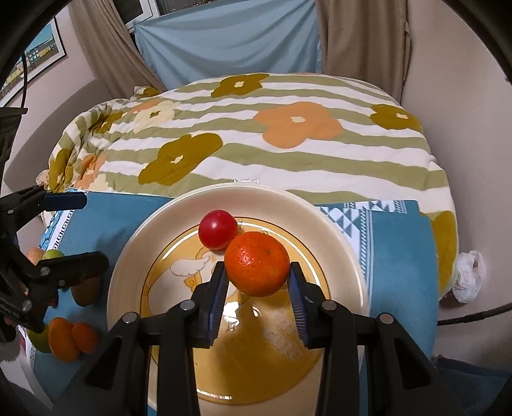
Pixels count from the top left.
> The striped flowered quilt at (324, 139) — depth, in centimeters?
51.5 centimeters
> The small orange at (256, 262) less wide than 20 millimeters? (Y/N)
N
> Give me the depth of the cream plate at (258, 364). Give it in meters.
0.114 meters
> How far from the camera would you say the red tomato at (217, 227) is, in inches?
6.0 inches
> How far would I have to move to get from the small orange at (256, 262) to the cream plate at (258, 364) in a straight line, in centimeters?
8.4 centimeters
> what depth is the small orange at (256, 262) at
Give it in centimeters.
10.0 centimeters
